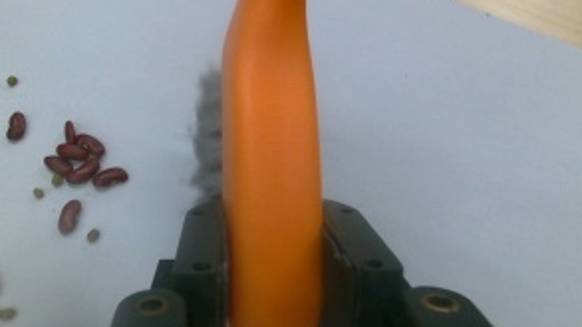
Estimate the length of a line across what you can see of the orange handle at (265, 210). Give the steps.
Actual span ≈ 2.0 cm
Endpoints: (225, 210), (320, 210)
Apparent span = 320 - 225 = 95 px
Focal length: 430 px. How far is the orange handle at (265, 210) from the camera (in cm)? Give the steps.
Depth = focal length × actual span / apparent span = 430 × 2.0 / 95 = 9.1 cm
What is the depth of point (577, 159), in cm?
22.5
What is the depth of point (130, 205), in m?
0.20
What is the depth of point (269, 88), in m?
0.09
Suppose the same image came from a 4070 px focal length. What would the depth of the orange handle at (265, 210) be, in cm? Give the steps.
Depth = focal length × actual span / apparent span = 4070 × 2.0 / 95 = 85.7 cm
